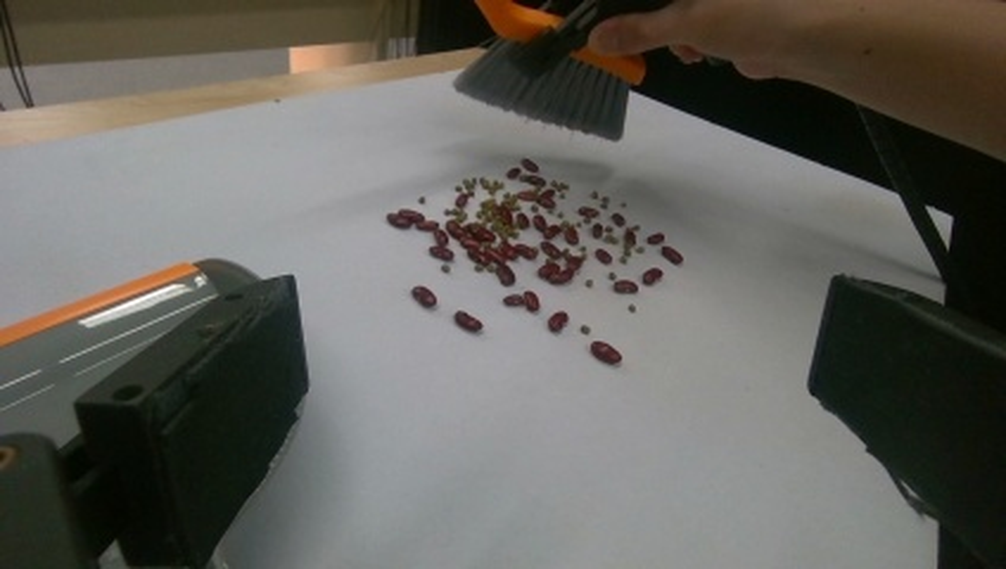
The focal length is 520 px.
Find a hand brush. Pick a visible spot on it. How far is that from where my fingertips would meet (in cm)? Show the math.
Where the fingertips would meet: pixel (548, 293), depth: about 11.2 cm
Hand brush: pixel (539, 77), depth: about 37.0 cm
Forward = object depth - fingertip depth = 37.0 - 11.2 = 25.8 cm
Right of the fingertips: about 1.7 cm
Down from the fingertips: about -15.2 cm
Total distance = sqrt(forward^2 + right^2 + down^2) = sqrt(25.8^2 + 1.7^2 + (-15.2)^2) = 30.0 cm
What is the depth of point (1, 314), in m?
0.21
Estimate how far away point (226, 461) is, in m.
0.07
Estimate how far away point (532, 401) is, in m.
0.23
